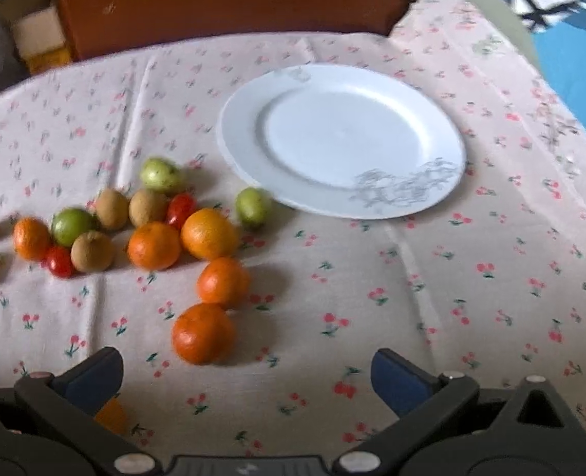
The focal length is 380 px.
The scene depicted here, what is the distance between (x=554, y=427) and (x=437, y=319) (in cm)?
15.7

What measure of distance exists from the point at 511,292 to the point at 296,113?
228mm

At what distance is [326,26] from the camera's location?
0.44m

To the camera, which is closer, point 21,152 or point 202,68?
point 21,152

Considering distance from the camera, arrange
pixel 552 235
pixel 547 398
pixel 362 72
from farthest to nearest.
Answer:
pixel 362 72 > pixel 552 235 > pixel 547 398

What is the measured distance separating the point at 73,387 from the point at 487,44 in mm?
405

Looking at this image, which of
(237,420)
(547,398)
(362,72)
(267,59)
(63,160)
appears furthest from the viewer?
(267,59)

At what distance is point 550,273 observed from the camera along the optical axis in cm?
23.8

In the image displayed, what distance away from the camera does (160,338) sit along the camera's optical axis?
7.98 inches

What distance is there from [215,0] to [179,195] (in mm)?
292

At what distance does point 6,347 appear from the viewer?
0.19m

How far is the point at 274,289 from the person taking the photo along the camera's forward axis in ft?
0.74

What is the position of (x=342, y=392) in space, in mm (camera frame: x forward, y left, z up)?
(188, -28, -80)

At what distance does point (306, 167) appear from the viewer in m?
0.29

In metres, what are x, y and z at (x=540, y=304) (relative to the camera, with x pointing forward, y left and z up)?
(0.223, -0.174, -0.042)

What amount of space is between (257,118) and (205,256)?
0.496 feet

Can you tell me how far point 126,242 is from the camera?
0.791 ft

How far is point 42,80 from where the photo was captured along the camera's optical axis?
38.5cm

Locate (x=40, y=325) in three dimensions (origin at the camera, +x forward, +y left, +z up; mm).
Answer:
(200, 159, -54)

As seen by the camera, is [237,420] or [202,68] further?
[202,68]

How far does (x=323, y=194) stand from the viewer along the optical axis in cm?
26.1

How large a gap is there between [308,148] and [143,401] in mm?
221
